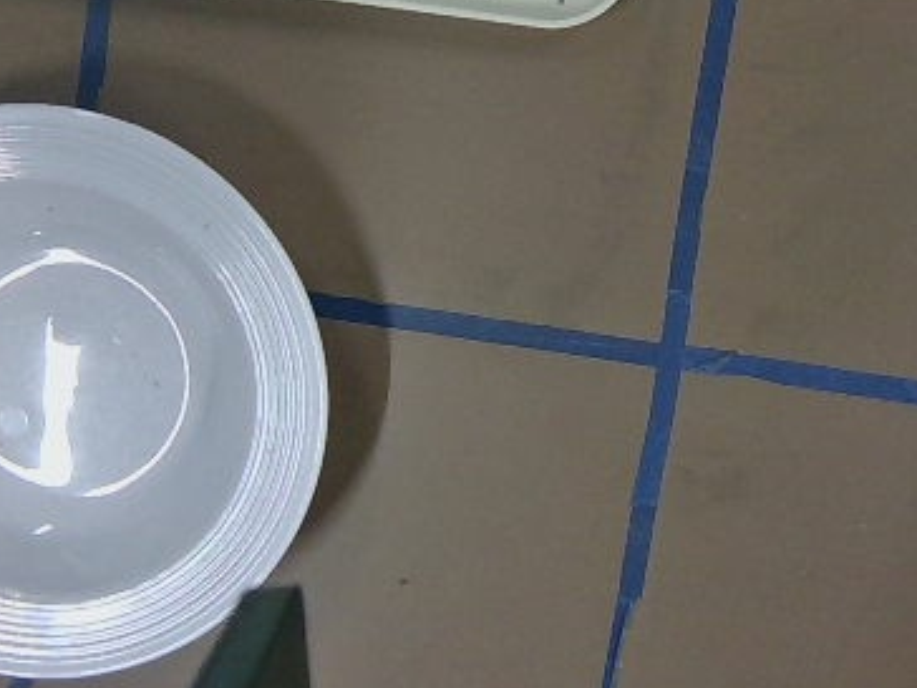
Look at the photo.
State the lateral offset of the white round plate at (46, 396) with respect to the gripper tips. left by 223 mm
please estimate depth for the white round plate about 466 mm
